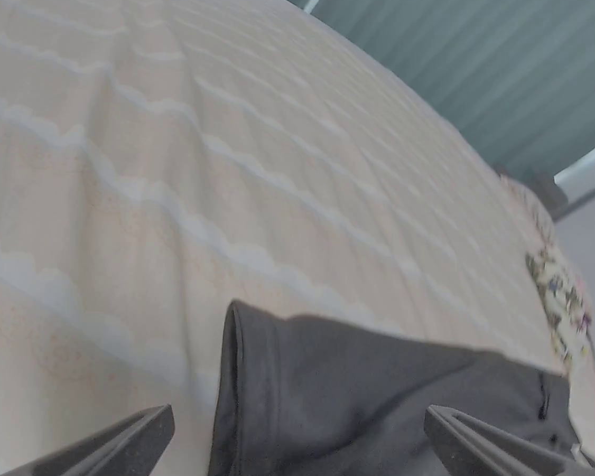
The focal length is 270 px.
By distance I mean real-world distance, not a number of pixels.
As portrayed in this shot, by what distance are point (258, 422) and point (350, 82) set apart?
0.590m

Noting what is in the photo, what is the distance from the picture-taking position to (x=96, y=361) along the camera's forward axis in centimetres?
8.9

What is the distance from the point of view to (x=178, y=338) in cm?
11.2

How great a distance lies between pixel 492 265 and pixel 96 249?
520mm

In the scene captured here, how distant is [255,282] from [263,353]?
4.3 centimetres

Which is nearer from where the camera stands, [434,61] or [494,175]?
[494,175]

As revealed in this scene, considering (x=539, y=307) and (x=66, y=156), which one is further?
(x=539, y=307)

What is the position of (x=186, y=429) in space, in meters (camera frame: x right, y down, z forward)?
(-0.047, 0.078, 0.091)

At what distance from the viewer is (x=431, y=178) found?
445mm

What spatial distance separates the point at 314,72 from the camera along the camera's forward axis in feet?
1.442

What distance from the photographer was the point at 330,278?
18.7cm

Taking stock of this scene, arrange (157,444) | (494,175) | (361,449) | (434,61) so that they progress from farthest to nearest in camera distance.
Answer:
(434,61) > (494,175) > (361,449) > (157,444)

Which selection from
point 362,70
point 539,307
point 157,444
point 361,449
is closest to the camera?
point 157,444

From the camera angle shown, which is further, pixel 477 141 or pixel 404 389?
pixel 477 141

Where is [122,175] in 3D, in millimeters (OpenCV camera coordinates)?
(-101, -39, 144)

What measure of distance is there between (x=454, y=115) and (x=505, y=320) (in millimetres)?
1504

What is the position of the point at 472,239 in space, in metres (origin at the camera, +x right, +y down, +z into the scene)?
(0.286, -0.005, 0.404)

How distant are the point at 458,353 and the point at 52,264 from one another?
0.935 feet

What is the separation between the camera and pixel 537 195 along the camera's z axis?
1398 mm

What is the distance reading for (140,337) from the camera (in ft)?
0.341

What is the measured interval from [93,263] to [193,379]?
0.233 feet

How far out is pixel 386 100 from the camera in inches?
23.66

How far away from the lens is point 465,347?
0.214m
